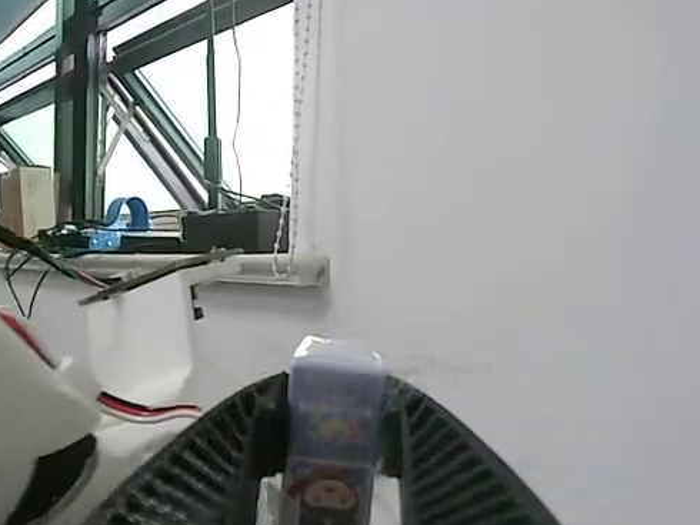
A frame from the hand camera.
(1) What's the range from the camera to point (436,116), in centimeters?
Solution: Approximately 56.0cm.
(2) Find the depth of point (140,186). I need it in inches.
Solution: I'd say 57.5in.
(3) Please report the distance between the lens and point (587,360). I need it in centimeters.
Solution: Around 46.2cm.
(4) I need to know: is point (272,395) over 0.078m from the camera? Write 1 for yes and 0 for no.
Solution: 1
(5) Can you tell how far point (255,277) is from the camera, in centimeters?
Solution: I'd say 72.5cm.
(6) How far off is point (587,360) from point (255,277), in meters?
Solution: That's roughly 0.387m.
